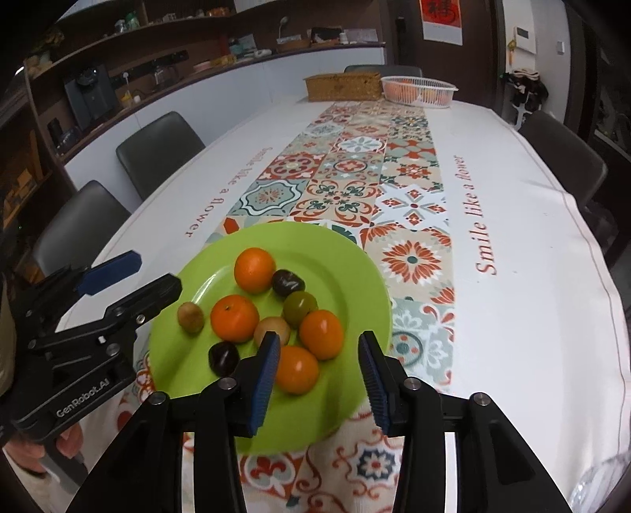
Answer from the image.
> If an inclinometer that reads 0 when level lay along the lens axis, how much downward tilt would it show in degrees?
47
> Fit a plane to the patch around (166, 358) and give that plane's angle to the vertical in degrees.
71
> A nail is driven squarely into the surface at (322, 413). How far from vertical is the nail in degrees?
15
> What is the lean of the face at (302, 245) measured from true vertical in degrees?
74
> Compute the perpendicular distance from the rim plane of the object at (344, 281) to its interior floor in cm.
1.6
